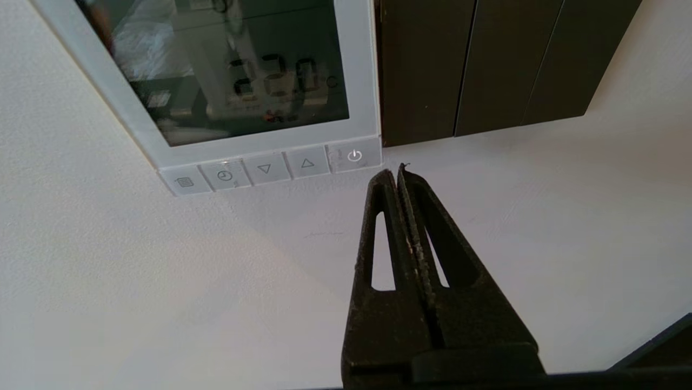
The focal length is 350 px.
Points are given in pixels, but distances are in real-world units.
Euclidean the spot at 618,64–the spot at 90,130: 21.2 cm
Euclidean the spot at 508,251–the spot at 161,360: 28.3 cm
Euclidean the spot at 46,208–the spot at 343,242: 14.5 cm
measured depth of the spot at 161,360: 28.4 cm
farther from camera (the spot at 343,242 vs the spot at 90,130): The spot at 343,242
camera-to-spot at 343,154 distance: 13.2 cm
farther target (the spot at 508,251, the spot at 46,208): The spot at 508,251
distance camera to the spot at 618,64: 13.9 cm
